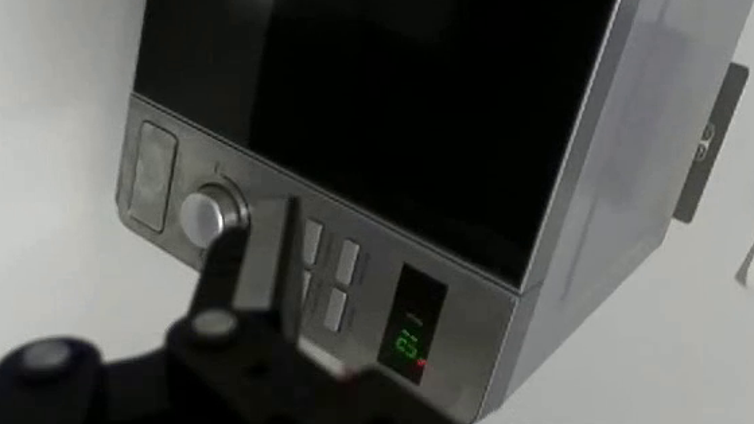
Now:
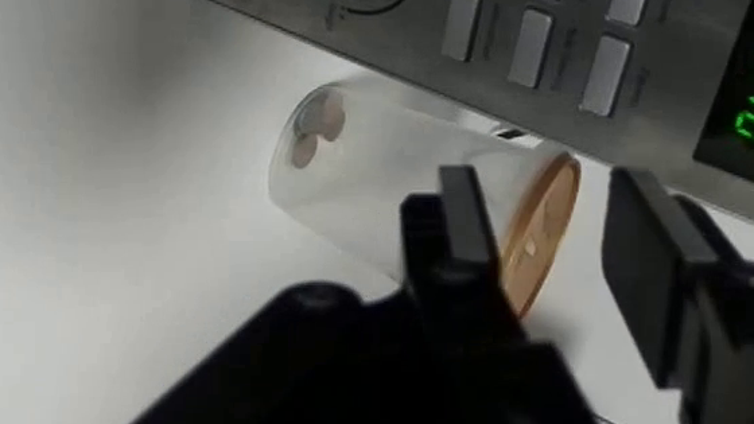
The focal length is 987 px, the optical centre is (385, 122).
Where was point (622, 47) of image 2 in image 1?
[343, 295]
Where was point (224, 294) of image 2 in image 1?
hidden
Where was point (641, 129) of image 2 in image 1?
[352, 341]
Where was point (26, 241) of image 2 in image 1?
hidden
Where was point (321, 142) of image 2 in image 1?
hidden
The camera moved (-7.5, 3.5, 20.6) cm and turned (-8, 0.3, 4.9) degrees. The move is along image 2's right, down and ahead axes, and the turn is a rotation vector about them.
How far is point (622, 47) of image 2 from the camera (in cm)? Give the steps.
Same point in image 1: (343, 295)
Lens distortion: small
Corrected for the turn = (343, 295) rotated by (8, -0.3, -4.9) degrees = (347, 159)
Disparity in x = 347 - 622 = -275 px
Pixels from centre = 347 - 385 = -38 px
Depth = (focal length * move right - pixels from centre * move ahead) / disparity = (987 * (-7.5) - (-38) * 20.6) / (-275) = (-7402.5 - (-782.8)) / (-275) = -6619.7 / (-275) = 24.1 cm
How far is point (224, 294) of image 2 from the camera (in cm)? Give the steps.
Same point in image 1: hidden, so can't triangulate
Depth ~ 46.0 cm
